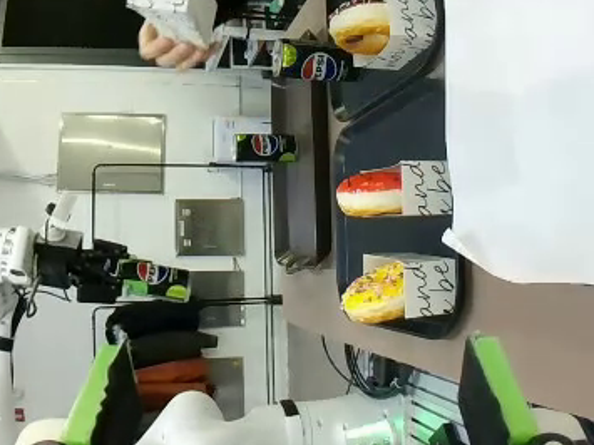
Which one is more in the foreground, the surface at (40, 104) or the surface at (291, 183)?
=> The surface at (291, 183) is nearer the lens.
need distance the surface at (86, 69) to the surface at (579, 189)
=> Estimated: 4967 millimeters.
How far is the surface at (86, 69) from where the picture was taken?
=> Roughly 4765 millimeters from the viewpoint.
